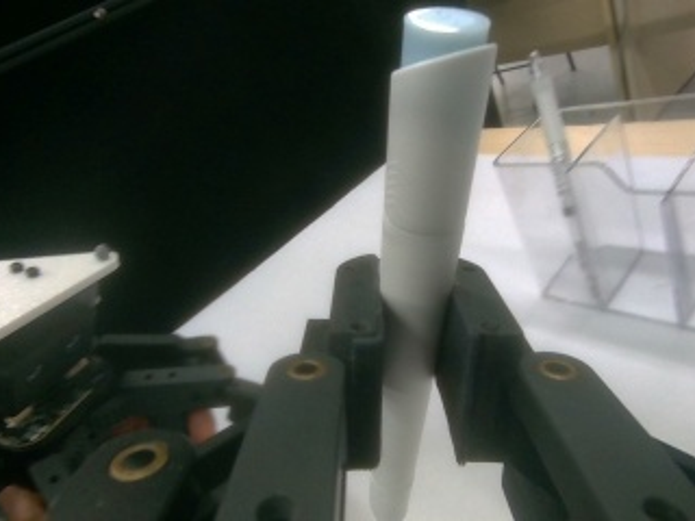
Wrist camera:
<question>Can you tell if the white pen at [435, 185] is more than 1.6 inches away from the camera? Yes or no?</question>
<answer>Yes</answer>
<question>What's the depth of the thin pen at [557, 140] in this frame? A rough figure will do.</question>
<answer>11 inches</answer>
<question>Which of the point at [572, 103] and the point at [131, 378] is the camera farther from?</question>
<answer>The point at [572, 103]</answer>
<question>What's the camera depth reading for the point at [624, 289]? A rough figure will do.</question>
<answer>10 inches</answer>
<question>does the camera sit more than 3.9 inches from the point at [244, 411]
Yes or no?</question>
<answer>Yes</answer>
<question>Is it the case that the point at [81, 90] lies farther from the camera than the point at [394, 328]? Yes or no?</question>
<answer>Yes</answer>
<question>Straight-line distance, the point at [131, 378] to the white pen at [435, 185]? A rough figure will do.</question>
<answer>7 inches</answer>
